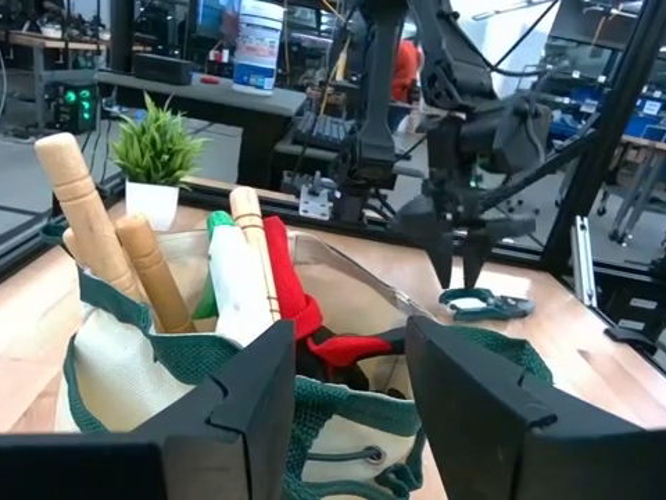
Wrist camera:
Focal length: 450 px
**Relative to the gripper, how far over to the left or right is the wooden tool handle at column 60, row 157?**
Around 11.6 cm to the left.

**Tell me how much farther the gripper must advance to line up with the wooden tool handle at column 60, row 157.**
9.7 cm in the pointing direction.

